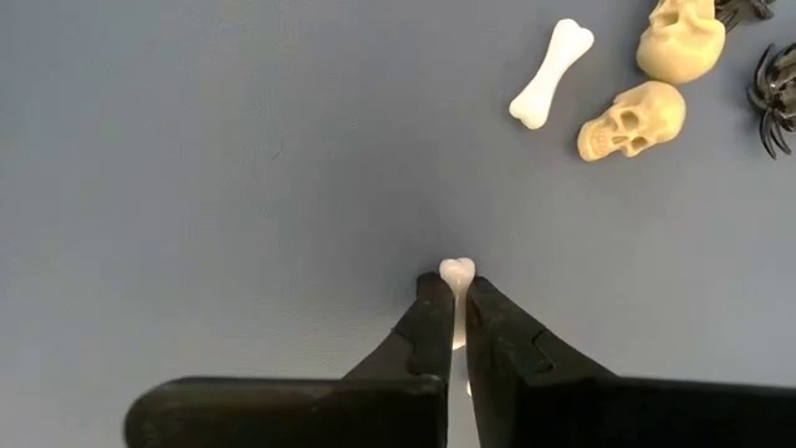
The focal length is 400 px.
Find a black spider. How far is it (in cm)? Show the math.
Pixel: (777, 90)
Opposite edges: (771, 45), (771, 157)
Size in pixels = 157 - 45 = 112 px
Actual size ≈ 2.9 cm
Distance = focal length · actual size / size in pixels = 400 · 2.9 / 112 = 10.4 cm
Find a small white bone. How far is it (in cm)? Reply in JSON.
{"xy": [457, 274], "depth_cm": 10.3}
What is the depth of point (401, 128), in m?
0.094
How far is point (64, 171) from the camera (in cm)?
8.5
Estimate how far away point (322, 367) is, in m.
0.110
